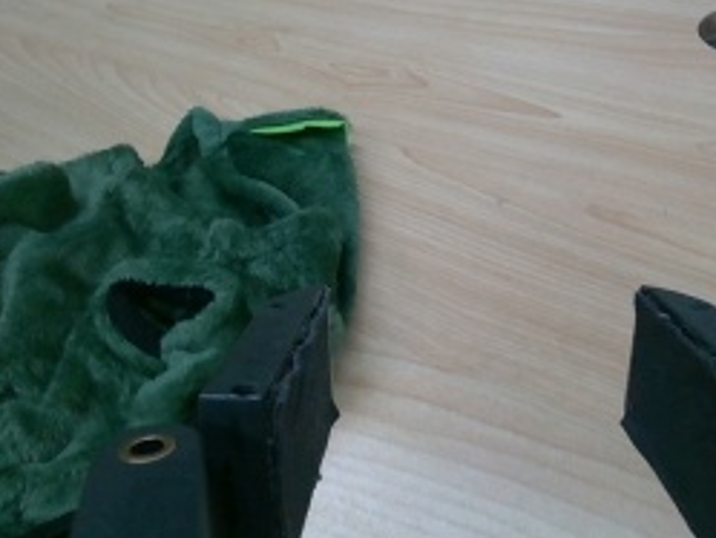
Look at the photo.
At what distance from the camera does the green garment at pixel (x=76, y=335) appear?
a. 8.7 inches
b. 18.5 inches
c. 39.4 inches
d. 4.1 inches
Answer: a. 8.7 inches
Tell me if the surface at (x=18, y=27) is nearer to the camera than 10 inches.
a. No
b. Yes
Answer: a. No
What distance is the surface at (x=130, y=107) from the camera at?
a. 8.3 inches
b. 13.9 inches
c. 5.0 inches
Answer: b. 13.9 inches
Is the surface at (x=452, y=536) at less than 5 inches from the camera?
a. No
b. Yes
Answer: a. No
